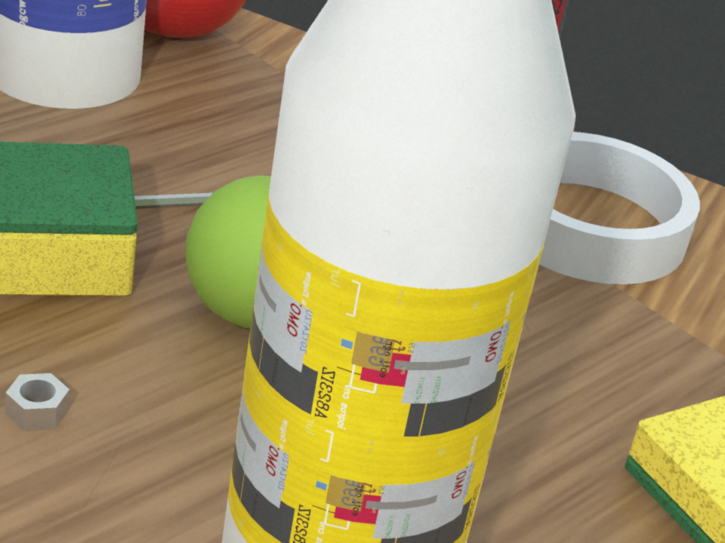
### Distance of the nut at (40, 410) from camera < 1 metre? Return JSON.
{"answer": true}

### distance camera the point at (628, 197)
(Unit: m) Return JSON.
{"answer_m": 0.741}

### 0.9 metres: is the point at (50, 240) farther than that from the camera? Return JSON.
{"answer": false}

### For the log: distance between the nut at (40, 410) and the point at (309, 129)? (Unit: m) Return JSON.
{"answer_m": 0.207}

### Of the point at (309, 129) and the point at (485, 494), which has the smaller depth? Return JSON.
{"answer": "point at (309, 129)"}

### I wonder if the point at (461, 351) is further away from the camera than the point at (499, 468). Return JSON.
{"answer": false}

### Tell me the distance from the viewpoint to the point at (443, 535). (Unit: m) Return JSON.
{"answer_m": 0.448}

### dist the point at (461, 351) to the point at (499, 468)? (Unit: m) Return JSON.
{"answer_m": 0.172}

